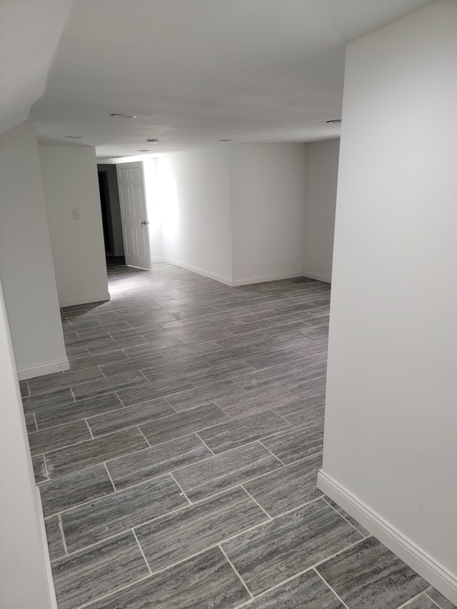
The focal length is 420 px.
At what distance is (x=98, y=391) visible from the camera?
3.60 metres

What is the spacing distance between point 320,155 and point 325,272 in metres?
1.89

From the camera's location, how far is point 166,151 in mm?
7145

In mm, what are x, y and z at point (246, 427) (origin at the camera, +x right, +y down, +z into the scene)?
(132, 888, 3014)

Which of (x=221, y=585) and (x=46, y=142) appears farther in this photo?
(x=46, y=142)

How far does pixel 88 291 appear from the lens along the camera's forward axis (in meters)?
6.21

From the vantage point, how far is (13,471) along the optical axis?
135 cm

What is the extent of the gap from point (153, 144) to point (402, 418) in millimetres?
5025

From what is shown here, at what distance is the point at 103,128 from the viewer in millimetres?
3973

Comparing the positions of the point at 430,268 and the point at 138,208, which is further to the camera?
the point at 138,208

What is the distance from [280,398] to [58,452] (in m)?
1.69

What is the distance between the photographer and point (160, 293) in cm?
669

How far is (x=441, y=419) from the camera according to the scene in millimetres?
1668

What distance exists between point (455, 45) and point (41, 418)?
132 inches

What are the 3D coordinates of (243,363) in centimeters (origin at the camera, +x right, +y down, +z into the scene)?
(15, 57, 407)

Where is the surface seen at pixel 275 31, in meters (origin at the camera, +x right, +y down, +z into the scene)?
(0.18, -1.04, 1.59)

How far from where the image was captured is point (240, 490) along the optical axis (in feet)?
7.87

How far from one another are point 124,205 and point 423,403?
787 centimetres

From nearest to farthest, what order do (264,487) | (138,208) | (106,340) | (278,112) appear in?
(264,487), (278,112), (106,340), (138,208)

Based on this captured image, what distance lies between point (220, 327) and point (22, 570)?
3.80m

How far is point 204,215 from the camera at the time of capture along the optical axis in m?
7.35

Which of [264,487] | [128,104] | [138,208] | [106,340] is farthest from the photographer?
[138,208]

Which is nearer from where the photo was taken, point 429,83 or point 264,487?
point 429,83
